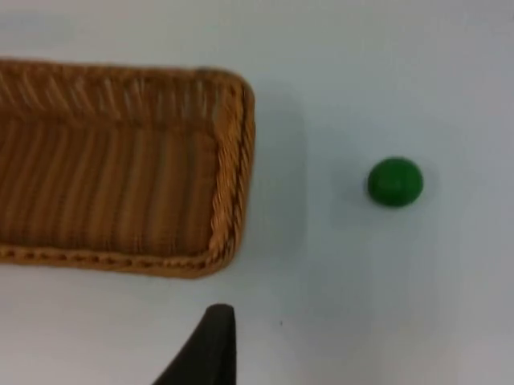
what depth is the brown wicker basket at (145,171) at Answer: 0.429 m
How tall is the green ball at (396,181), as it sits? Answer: 0.040 m
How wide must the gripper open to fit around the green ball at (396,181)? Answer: 0.042 m
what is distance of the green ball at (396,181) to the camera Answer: 0.389 m
